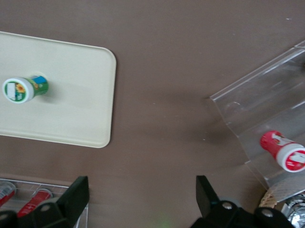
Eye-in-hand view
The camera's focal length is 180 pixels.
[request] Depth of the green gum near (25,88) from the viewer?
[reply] about 381 mm
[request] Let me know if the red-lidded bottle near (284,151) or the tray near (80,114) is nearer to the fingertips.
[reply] the red-lidded bottle
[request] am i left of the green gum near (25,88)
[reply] no
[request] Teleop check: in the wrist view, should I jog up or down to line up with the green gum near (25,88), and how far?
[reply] 78 mm up
